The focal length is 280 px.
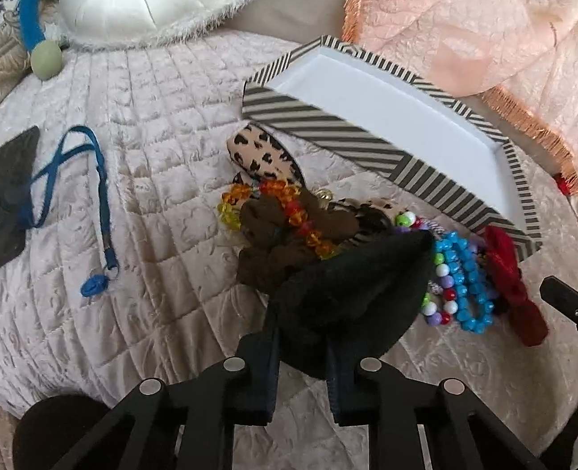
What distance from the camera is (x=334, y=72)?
324mm

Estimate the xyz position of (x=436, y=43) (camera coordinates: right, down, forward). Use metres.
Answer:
(0.251, -0.341, 0.343)

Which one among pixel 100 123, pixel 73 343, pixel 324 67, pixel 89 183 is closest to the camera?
pixel 73 343

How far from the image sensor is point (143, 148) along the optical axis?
193 millimetres

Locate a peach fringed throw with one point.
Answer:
(504,35)

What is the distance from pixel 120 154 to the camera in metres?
0.176

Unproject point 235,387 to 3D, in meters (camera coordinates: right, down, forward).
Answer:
(-0.016, 0.043, 0.069)

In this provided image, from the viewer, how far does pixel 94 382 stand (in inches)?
4.52

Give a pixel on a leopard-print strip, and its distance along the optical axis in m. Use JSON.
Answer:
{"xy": [258, 156], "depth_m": 0.165}

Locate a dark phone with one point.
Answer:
(2, 206)

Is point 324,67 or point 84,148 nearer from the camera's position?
point 84,148

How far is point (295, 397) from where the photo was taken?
128 mm

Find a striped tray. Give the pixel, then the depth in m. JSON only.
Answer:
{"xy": [325, 130], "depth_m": 0.216}

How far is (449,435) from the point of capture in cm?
4.6

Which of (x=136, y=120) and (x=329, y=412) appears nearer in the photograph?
(x=329, y=412)

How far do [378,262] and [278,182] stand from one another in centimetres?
7.4

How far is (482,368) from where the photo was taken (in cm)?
14.9

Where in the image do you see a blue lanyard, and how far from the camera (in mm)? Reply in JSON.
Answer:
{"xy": [104, 207], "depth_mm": 149}

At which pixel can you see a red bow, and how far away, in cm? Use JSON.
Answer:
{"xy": [513, 277], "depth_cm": 15.2}

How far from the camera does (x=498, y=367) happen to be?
0.498 feet

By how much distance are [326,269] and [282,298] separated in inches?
0.83

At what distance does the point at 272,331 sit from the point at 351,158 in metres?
0.178

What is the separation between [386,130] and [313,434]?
0.285 meters
